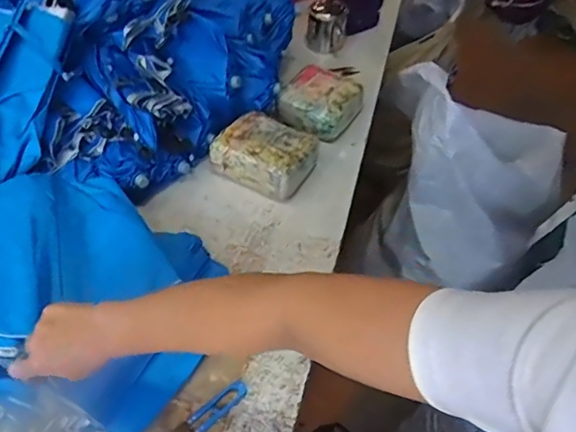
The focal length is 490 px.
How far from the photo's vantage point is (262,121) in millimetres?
831

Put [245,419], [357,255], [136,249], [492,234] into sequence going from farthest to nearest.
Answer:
[357,255] → [492,234] → [136,249] → [245,419]

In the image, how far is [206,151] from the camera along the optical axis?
32.62 inches

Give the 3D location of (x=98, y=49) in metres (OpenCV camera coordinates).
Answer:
(-0.316, -0.277, 0.809)

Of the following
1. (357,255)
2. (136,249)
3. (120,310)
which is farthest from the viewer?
(357,255)

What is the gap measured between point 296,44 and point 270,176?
0.455 m

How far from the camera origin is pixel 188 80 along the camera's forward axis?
82.2 centimetres

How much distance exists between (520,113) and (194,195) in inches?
78.16

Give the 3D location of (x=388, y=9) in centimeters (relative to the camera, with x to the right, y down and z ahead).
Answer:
(22.8, -47.7, 118.5)

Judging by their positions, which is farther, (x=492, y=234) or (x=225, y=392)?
(x=492, y=234)

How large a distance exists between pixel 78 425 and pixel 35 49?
562 millimetres

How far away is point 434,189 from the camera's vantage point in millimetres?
992

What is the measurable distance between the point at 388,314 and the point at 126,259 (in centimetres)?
41.7

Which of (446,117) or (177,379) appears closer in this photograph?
(177,379)

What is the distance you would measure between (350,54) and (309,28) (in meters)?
0.103

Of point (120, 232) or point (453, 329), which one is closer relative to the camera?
point (453, 329)

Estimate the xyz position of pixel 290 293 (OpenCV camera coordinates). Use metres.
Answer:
(0.001, 0.058, 0.365)

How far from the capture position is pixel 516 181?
1.035 metres

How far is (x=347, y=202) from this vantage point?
0.781m

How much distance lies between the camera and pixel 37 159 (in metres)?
0.749

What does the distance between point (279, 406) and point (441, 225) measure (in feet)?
1.976

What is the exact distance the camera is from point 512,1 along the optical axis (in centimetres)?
208.1

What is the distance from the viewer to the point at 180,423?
1.855 feet
